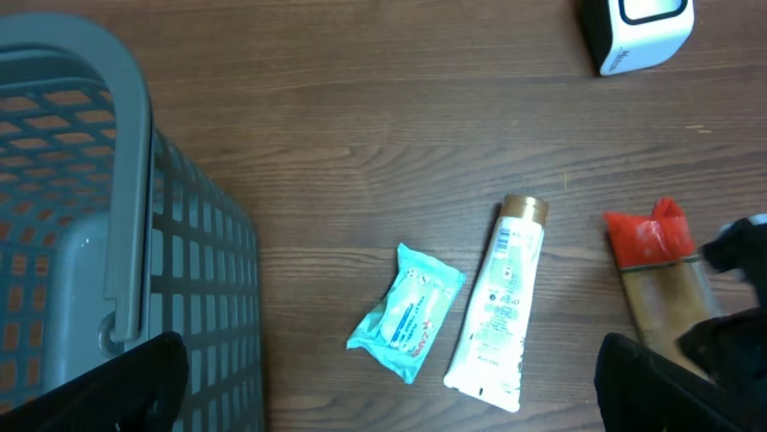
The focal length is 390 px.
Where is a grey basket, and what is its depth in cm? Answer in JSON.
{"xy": [128, 265], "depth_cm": 16.9}
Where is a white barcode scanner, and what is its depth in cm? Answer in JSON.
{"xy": [638, 30], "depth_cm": 41.5}
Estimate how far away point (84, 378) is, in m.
0.070
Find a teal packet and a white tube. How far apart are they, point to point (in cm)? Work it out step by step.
Teal packet: pixel (396, 331), depth: about 39.9 cm
White tube: pixel (485, 365), depth: about 38.9 cm
Gap in the image plane: about 9.5 cm
Depth gap = 39.9 - 38.9 = 1.0 cm
Total distance = sqrt(gap in the image plane^2 + depth gap^2) = sqrt(9.5^2 + 1.0^2) = 9.6 cm
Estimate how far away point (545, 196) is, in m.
0.448
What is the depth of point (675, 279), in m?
0.400
